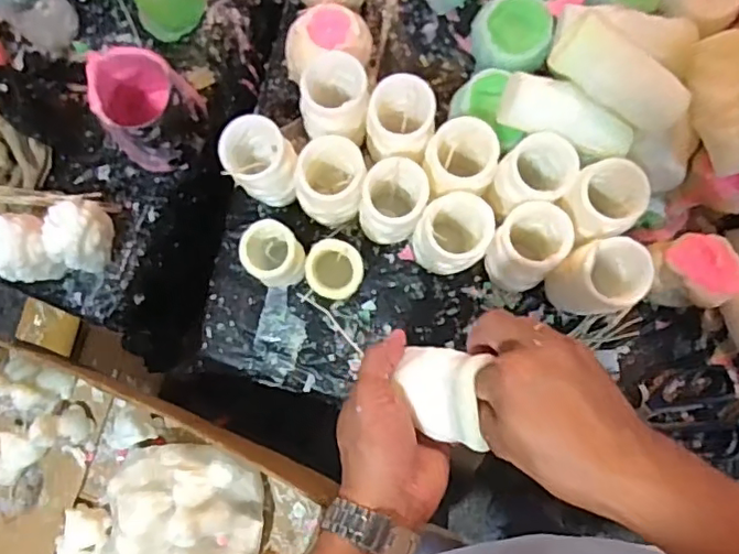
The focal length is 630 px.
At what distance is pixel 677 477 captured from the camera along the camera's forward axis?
335 millimetres

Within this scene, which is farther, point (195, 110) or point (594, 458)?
point (195, 110)

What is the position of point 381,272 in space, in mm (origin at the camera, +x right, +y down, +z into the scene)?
(12, -4, 678)

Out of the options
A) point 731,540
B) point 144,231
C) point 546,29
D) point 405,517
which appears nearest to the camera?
point 731,540

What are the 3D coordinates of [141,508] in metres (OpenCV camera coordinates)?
(-0.257, 0.260, 0.680)

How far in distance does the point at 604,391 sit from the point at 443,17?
0.490m

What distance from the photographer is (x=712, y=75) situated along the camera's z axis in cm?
57.2

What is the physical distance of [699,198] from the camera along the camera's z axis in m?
0.628

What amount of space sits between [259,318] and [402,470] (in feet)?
0.995

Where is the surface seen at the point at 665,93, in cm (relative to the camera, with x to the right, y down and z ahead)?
(25.2, -15.6, 56.5)

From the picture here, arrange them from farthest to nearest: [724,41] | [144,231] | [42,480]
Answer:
[42,480], [144,231], [724,41]

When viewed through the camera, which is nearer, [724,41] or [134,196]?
[724,41]

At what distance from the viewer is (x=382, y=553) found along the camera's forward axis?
39.0cm

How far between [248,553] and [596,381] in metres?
0.504

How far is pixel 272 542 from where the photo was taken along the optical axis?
0.755 m

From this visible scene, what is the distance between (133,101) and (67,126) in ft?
0.308

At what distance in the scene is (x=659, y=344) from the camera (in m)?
0.654

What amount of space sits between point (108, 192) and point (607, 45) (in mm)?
523

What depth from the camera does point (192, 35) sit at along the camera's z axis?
729mm

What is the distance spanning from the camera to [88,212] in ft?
2.019

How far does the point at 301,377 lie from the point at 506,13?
0.416 metres

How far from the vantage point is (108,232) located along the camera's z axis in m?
0.674
